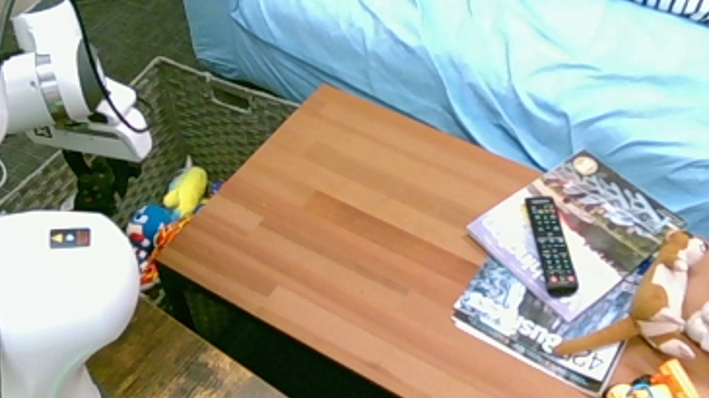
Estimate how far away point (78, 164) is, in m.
1.237
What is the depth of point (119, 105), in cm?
112.7
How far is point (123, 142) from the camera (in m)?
1.159
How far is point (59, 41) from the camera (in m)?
1.013
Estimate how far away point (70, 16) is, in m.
1.048
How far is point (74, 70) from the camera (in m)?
0.997
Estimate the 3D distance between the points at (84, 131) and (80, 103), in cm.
17.5
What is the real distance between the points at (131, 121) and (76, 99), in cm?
14.9
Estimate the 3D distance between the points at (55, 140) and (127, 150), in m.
0.124
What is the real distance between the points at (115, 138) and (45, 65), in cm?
19.1
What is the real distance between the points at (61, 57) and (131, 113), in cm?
16.8
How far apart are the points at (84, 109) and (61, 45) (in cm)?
8.6
